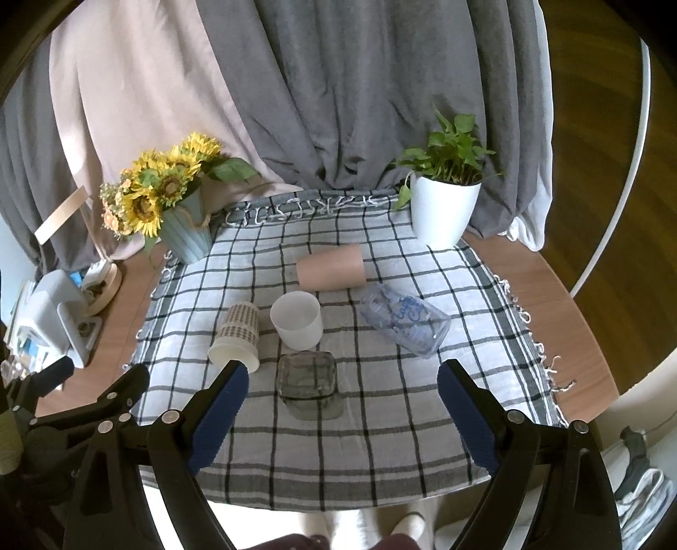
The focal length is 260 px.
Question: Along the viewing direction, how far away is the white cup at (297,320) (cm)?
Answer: It's roughly 33.3cm from the lens.

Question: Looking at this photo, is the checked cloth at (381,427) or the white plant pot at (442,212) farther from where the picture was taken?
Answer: The white plant pot is more distant.

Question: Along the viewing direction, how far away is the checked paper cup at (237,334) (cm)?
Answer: Depth: 32.1cm.

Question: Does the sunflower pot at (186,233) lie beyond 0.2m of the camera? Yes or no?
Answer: Yes

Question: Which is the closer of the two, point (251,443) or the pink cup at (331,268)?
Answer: Point (251,443) sits closer.

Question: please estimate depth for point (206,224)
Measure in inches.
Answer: It's 19.4in away.

